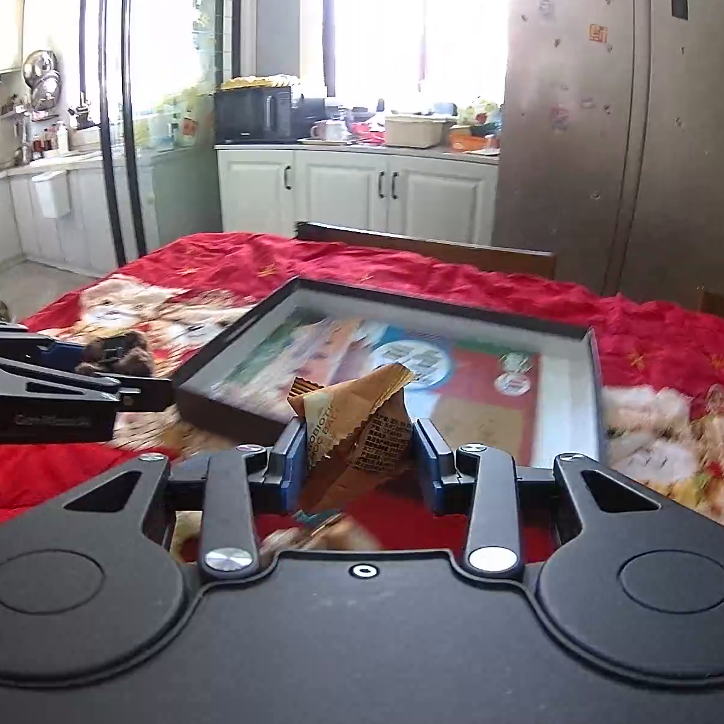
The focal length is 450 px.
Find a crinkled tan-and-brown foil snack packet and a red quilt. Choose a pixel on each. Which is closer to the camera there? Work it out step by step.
Crinkled tan-and-brown foil snack packet: at (357, 422), depth ≈ 12.5 cm
Red quilt: at (699, 395), depth ≈ 35.5 cm
Comparison: 12.5 < 35.5
Answer: crinkled tan-and-brown foil snack packet
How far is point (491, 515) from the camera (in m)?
0.07
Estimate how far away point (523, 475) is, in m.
0.09
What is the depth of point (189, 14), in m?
1.84
